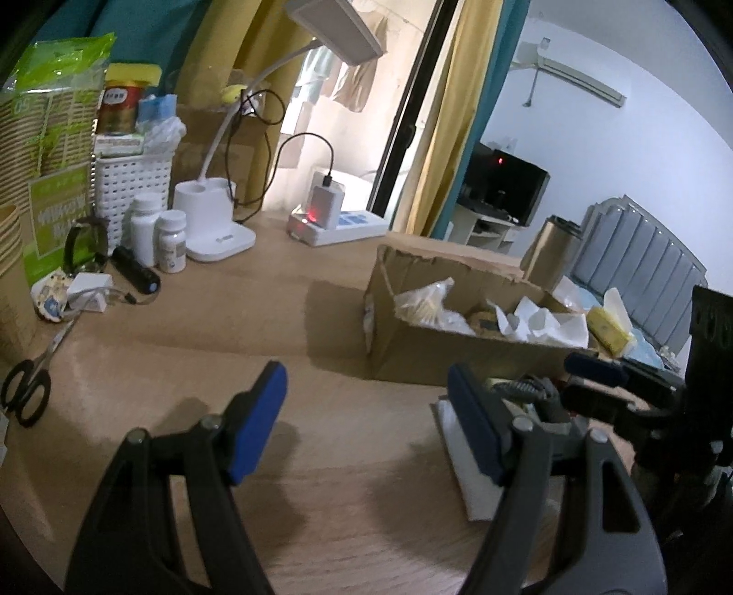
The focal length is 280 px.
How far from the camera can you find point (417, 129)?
1.15 metres

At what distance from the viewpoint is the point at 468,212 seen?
1.30m

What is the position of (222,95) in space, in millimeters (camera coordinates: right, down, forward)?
(-209, -296, 297)

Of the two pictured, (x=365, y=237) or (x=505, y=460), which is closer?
(x=505, y=460)

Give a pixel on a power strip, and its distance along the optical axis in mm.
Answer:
(339, 226), 422 mm

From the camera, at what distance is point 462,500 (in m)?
0.14

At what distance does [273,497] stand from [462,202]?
1.51m

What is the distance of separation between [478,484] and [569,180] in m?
2.32

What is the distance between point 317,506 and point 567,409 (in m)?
0.16

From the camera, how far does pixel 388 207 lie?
1.40 metres

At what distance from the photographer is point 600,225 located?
152.7cm

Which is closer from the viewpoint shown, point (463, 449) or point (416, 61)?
point (463, 449)

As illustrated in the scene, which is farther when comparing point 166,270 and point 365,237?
point 365,237

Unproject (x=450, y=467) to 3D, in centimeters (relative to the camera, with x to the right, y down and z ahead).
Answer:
(6.0, 12.1, 16.4)

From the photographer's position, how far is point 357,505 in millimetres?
129

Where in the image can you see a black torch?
[138, 274]

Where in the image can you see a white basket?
(131, 182)

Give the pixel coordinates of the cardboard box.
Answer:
[458,352]

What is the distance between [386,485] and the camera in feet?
0.47

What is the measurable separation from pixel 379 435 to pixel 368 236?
37.2 cm

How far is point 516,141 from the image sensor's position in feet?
5.71
